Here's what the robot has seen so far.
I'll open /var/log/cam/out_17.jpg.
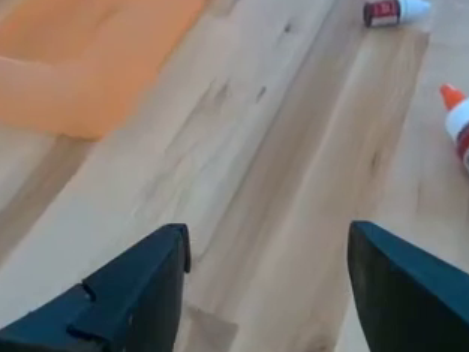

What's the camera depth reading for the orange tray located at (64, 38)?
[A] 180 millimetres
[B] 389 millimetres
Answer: B
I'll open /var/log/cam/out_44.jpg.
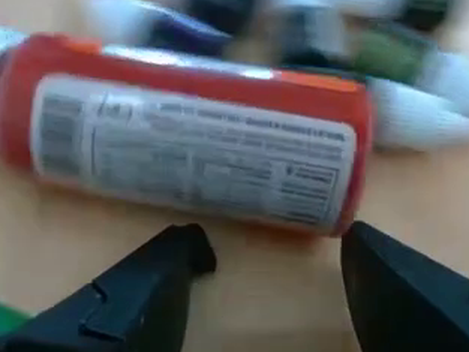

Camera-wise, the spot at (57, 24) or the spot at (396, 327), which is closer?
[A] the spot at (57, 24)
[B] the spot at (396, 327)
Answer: B
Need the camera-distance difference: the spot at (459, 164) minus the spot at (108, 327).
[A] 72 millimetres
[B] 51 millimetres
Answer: A
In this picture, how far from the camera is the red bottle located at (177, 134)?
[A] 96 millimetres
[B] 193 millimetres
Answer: A
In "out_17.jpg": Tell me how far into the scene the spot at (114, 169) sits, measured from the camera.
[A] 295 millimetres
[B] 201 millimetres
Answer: A
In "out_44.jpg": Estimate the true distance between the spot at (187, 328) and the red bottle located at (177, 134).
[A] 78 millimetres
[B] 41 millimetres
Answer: B
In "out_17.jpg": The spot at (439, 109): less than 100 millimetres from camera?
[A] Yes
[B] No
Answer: B
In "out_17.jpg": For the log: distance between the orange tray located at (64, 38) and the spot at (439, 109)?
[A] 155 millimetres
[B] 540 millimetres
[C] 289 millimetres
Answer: C
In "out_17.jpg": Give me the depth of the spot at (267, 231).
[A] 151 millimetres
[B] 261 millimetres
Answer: B
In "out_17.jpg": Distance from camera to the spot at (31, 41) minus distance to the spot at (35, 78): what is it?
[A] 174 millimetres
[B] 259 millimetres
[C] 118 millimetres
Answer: C
